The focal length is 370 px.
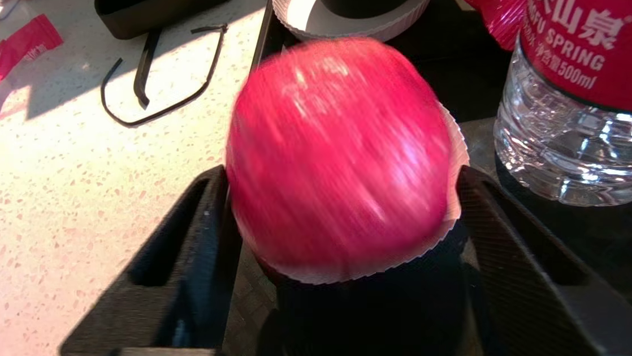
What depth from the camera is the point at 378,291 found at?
16.3cm

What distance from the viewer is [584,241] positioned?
0.149m

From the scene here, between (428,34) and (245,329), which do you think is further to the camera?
(428,34)

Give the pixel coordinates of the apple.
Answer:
(341,151)

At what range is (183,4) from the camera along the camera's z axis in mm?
305

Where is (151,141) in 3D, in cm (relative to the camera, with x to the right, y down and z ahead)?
(-11.4, -2.5, 25.0)

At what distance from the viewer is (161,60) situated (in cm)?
29.5

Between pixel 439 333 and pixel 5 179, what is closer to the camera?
pixel 439 333

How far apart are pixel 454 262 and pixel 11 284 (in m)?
0.252

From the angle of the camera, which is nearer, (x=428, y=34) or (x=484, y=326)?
(x=484, y=326)

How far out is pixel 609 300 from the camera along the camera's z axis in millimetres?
70

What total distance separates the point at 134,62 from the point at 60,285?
0.183m

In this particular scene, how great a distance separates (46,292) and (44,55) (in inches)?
9.36

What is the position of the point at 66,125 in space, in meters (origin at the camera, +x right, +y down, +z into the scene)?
(-0.191, -0.040, 0.275)

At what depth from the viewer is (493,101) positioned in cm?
20.1

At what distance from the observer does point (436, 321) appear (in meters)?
0.152

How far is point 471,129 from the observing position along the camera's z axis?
0.642ft

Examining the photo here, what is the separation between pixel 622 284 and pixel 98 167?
293mm
